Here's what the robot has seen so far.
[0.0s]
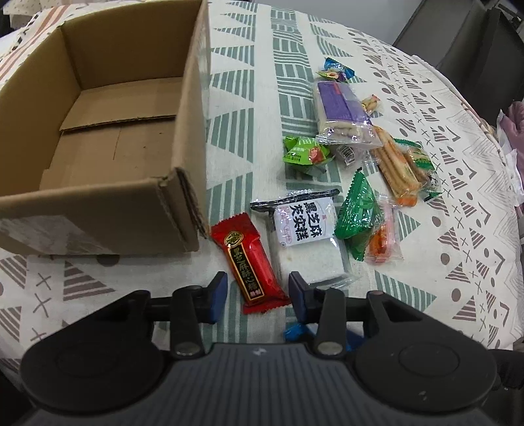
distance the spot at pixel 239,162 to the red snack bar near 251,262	9.2 centimeters
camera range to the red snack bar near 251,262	15.4 centimeters
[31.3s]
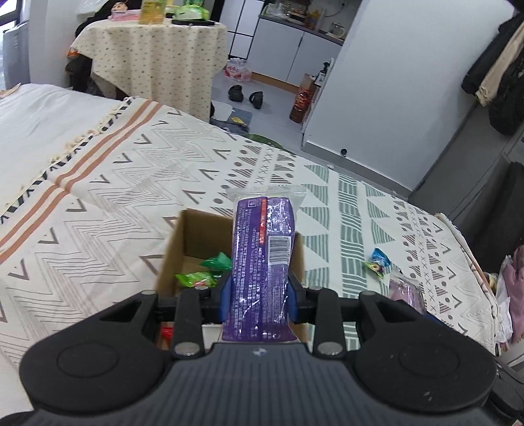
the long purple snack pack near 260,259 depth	14.7 centimeters
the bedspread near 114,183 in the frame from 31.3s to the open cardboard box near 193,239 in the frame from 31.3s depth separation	9.2 centimeters
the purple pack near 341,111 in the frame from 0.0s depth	20.5 centimeters
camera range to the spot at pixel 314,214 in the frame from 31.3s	50.0 centimeters
